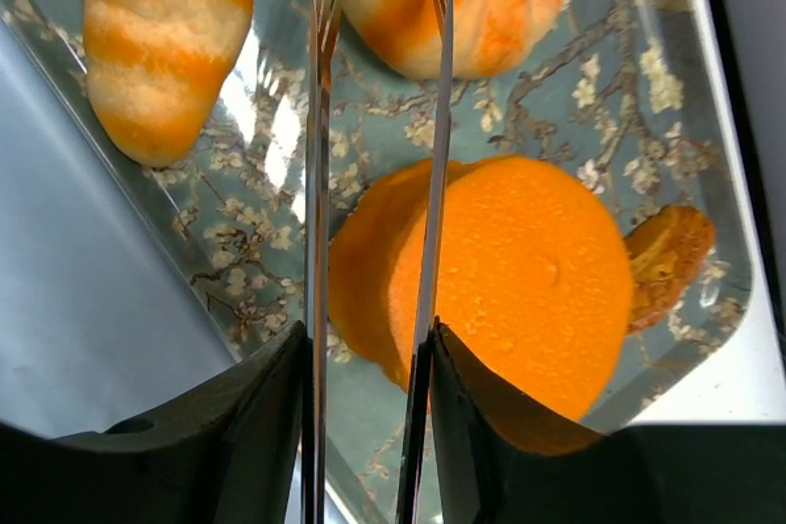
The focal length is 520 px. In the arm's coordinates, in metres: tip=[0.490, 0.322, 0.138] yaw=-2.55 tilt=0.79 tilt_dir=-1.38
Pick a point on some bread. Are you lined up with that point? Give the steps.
Bread: at (169, 13)
Spot straight below the gripper: (292, 271)
Offset right in the picture ≈ -0.050 m
Offset up in the picture ≈ 0.102 m
Picture right, in the arm's axes = (cos(yaw), sin(yaw)) = (cos(-2.55), sin(-2.55)) = (-0.830, -0.558)
Picture up, in the arm's axes = (-sin(yaw), cos(yaw)) = (0.558, -0.830)
Move = offset right × picture right + offset up × picture up = -0.050 × (-0.830, -0.558) + 0.102 × (0.558, -0.830) = (0.098, -0.057) m
Goal = tip + move = (0.490, 0.322) + (0.098, -0.057) = (0.588, 0.265) m
Length of the move = √(0.098² + (-0.057)²) = 0.113 m
Lined up (within 0.02 m)? 0.113 ≥ 0.02, so no
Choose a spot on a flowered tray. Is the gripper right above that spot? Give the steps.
Flowered tray: at (610, 102)
Spot straight below the gripper: (292, 271)
Offset right in the picture ≈ 0.184 m
Offset up in the picture ≈ 0.091 m
Picture right, in the arm's axes = (cos(yaw), sin(yaw)) = (cos(-2.55), sin(-2.55)) = (-0.830, -0.558)
Picture up, in the arm's axes = (-sin(yaw), cos(yaw)) = (0.558, -0.830)
Move = offset right × picture right + offset up × picture up = 0.184 × (-0.830, -0.558) + 0.091 × (0.558, -0.830) = (-0.102, -0.178) m
Goal = tip + move = (0.490, 0.322) + (-0.102, -0.178) = (0.388, 0.144) m
Length of the move = √((-0.102)² + (-0.178)²) = 0.205 m
Lined up (within 0.02 m)? 0.205 ≥ 0.02, so no
